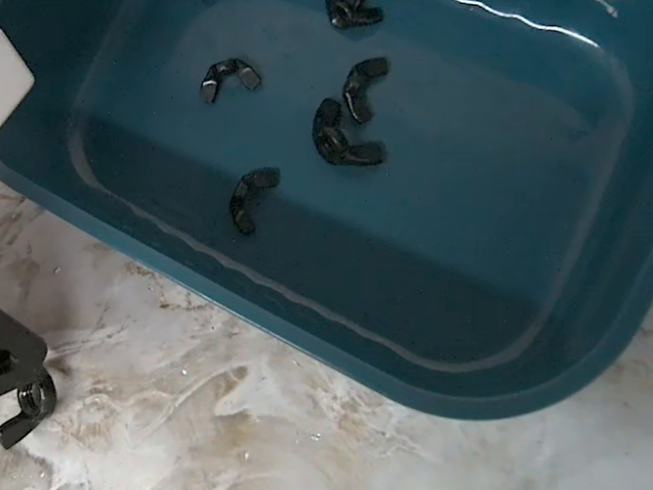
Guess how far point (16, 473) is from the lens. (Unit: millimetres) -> 262 mm, roughly.
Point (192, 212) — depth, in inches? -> About 10.8 in from the camera.
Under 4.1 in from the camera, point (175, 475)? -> no
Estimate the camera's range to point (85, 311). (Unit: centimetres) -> Approximately 27.5 cm.
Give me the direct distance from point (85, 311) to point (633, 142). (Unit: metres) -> Around 0.223 m, point to point.
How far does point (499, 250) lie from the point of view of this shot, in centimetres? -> 25.9 cm.
